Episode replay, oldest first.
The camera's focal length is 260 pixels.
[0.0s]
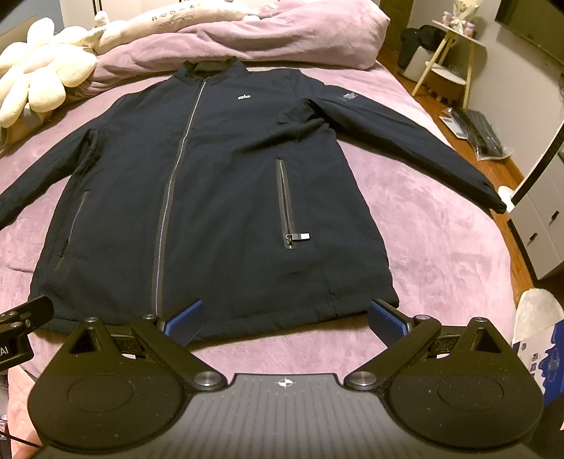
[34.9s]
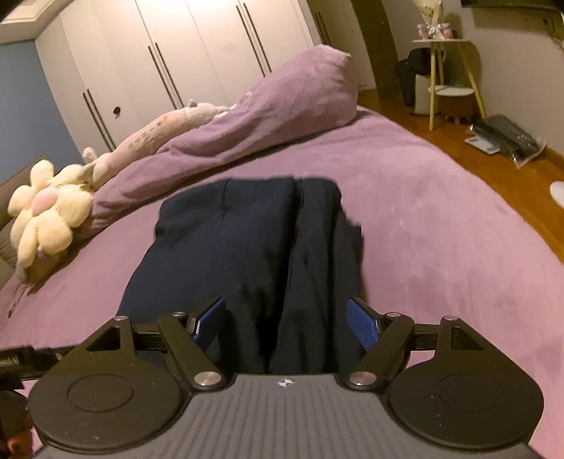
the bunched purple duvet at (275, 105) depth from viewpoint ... 63cm
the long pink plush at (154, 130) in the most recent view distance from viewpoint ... 80cm
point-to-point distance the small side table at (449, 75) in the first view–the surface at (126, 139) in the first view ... 226cm
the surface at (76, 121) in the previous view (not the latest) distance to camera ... 55cm
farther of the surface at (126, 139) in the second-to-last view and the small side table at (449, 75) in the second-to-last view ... the small side table at (449, 75) in the second-to-last view
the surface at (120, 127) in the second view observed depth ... 193cm
